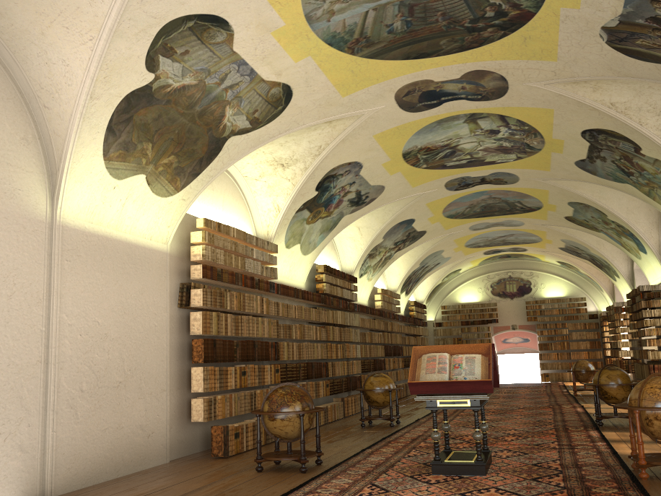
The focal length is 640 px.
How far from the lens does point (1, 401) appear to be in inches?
337

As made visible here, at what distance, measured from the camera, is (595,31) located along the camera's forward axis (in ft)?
35.0

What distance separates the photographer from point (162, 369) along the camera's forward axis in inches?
478

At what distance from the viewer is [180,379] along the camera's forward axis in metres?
12.9

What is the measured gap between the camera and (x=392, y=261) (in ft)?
92.1

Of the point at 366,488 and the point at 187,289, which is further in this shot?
the point at 187,289

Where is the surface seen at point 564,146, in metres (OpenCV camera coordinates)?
(6.16, -2.66, 16.92)

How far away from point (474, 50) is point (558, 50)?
59.3 inches

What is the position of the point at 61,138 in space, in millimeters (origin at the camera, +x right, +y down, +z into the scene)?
(-4049, -1652, 9623)

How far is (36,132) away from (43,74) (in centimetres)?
90

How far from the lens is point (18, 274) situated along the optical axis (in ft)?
29.7

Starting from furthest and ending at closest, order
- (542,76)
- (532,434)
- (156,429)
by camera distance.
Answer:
(532,434) → (542,76) → (156,429)

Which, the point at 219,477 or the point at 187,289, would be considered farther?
the point at 187,289

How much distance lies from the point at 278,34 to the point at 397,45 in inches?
95.9

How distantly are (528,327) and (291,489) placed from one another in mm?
32540

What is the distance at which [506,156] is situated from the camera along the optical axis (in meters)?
18.7

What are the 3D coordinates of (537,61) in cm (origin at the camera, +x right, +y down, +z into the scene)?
(397, -357, 1232)

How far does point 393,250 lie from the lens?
26761 mm

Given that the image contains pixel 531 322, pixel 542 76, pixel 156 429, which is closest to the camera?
pixel 156 429

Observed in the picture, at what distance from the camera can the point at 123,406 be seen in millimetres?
10899

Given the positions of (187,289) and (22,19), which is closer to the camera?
(22,19)

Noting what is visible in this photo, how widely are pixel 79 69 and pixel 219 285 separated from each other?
6781 mm

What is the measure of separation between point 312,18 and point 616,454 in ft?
29.3
